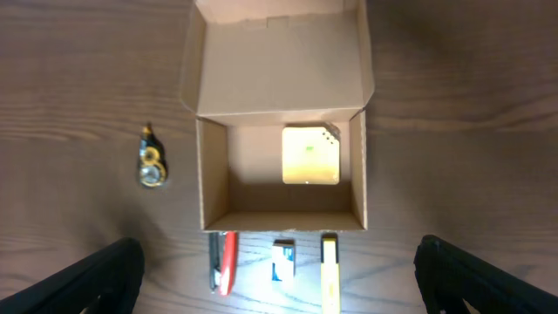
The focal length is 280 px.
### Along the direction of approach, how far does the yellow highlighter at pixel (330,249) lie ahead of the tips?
about 23.6 centimeters

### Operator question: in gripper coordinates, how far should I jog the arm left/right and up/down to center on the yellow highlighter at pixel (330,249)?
7.4 centimeters right; 21.5 centimeters down

